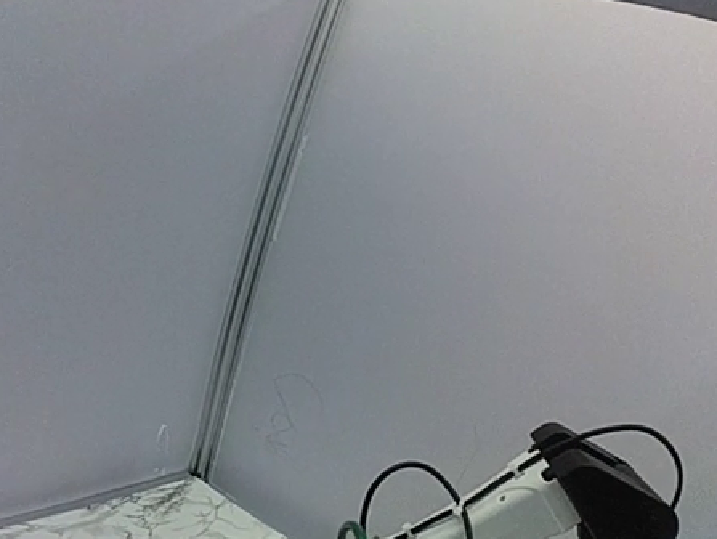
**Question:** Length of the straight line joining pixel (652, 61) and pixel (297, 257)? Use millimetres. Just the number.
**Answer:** 624

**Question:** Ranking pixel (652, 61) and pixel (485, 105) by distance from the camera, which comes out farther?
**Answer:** pixel (485, 105)

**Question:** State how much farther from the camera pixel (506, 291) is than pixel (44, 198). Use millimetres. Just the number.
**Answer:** 151

